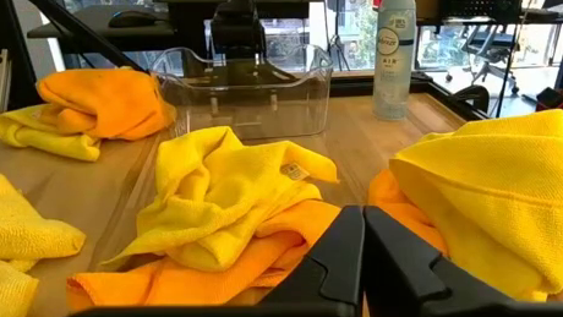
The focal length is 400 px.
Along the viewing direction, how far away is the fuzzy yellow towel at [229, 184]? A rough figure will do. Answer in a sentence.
The fuzzy yellow towel at [229, 184] sits about 358 millimetres away.
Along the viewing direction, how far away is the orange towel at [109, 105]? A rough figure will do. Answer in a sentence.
The orange towel at [109, 105] sits about 555 millimetres away.
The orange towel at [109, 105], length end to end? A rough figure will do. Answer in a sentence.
My estimate is 157 millimetres.
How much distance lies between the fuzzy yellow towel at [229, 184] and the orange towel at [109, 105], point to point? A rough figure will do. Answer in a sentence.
They're about 309 millimetres apart.
